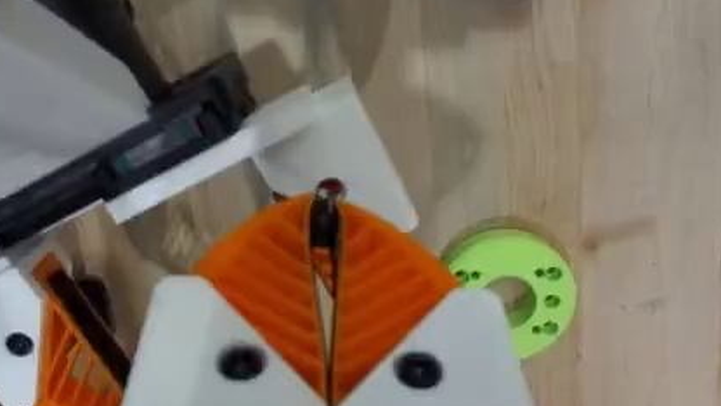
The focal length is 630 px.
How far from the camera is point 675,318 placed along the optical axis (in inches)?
17.73

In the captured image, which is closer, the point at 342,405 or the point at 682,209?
the point at 342,405

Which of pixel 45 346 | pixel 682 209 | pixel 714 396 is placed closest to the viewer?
pixel 45 346

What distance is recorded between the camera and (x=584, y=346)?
45.5cm

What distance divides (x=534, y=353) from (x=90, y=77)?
1.160 feet

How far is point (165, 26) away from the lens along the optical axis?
378mm

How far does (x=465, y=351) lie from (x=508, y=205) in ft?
0.937

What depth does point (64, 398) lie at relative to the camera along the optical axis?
245 mm

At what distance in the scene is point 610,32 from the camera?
15.33 inches

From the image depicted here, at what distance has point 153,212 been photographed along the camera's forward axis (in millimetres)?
415

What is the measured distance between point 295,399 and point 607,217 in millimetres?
348

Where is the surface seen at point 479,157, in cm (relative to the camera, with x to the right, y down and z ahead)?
(7.5, -2.9, 41.0)

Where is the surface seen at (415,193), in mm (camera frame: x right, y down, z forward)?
(35, -6, 416)

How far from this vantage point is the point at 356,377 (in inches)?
5.59

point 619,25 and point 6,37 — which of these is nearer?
point 6,37

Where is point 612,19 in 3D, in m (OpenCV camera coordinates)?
(0.149, -0.109, 0.387)

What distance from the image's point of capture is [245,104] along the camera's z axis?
0.212 m

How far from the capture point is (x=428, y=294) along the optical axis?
166 millimetres

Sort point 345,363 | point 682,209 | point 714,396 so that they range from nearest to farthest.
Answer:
point 345,363 < point 682,209 < point 714,396

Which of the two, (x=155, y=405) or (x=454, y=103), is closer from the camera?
(x=155, y=405)

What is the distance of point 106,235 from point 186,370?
31.6 cm

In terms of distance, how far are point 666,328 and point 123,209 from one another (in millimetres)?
392

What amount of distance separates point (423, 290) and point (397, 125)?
24.6 cm
